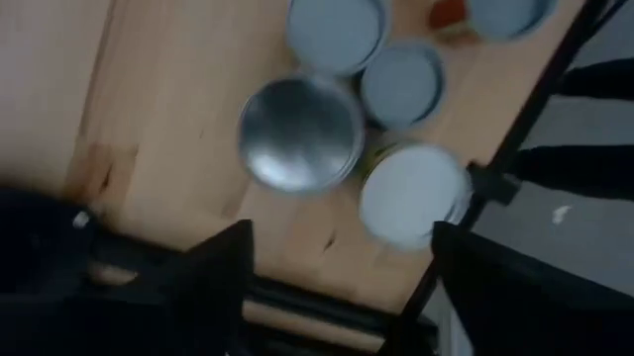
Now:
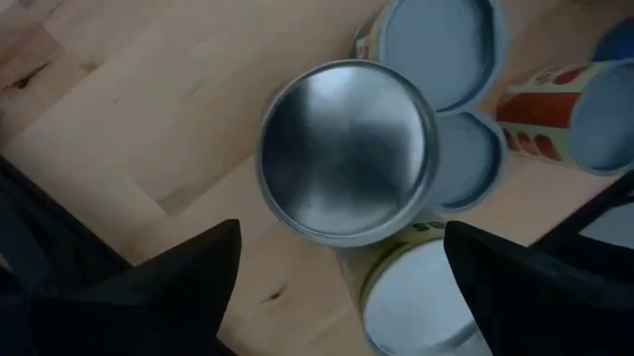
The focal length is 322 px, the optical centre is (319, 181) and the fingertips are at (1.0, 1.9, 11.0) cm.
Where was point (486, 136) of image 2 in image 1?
[421, 53]
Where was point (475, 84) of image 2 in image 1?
[378, 28]
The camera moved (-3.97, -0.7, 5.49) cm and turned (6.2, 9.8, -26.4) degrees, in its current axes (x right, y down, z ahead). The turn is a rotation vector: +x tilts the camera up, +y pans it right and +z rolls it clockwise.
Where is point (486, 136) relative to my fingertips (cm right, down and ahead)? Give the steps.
Match in image 1: (421, 53)
Lens distortion: small
Corrected for the turn = (421, 53) rotated by (-6.2, -9.8, 26.4) degrees = (397, 137)
Parallax in x = 397 - 486 = -89 px
Pixels from centre = 397 - 319 = 78 px
Depth = (focal length * move right - pixels from centre * move ahead) / parallax = (322 * (-3.97) - 78 * 5.49) / (-89) = (-1278.34 - 428.22) / (-89) = -1706.56 / (-89) = 19.2 cm
Right of the camera = (x - centre x) * depth / focal length = (486 - 319) * 19.2 / 322 = 10.0 cm
Down from the camera = (y - centre y) * depth / focal length = (136 - 181) * 19.2 / 322 = -2.7 cm
Offset = (right, down, depth) - fingertips = (10.0, -2.7, 19.2) - (1.0, 1.9, 11.0) = (9.0, -4.6, 8.2) cm
Would closing now pinch that exact spot? no
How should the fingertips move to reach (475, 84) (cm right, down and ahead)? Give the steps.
Match in image 1: (378, 28)
Lens distortion: small
Corrected for the turn = (378, 28) rotated by (-6.2, -9.8, 26.4) degrees = (373, 98)
Parallax in x = 373 - 475 = -102 px
Pixels from centre = 373 - 319 = 54 px
Depth = (focal length * move right - pixels from centre * move ahead) / parallax = (322 * (-3.97) - 54 * 5.49) / (-102) = (-1278.34 - 296.46) / (-102) = -1574.8 / (-102) = 15.4 cm
Right of the camera = (x - centre x) * depth / focal length = (475 - 319) * 15.4 / 322 = 7.5 cm
Down from the camera = (y - centre y) * depth / focal length = (84 - 181) * 15.4 / 322 = -4.6 cm
Offset = (right, down, depth) - fingertips = (7.5, -4.6, 15.4) - (1.0, 1.9, 11.0) = (6.5, -6.5, 4.4) cm
Would closing now pinch that exact spot? no
